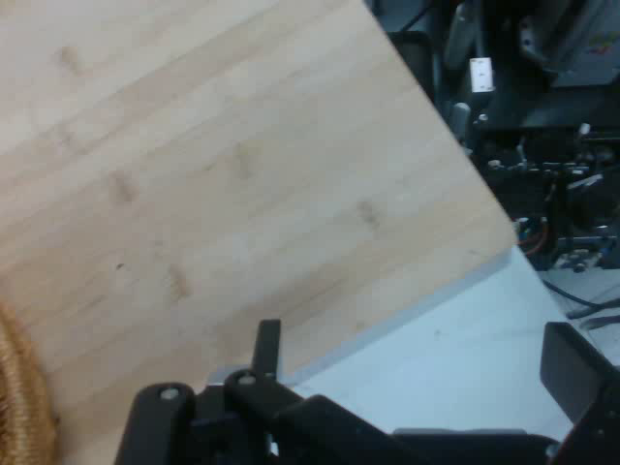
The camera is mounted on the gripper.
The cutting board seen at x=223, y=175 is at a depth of 35.4 cm.
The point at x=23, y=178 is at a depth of 36.5 cm.
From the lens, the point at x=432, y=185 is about 34.7 cm away.
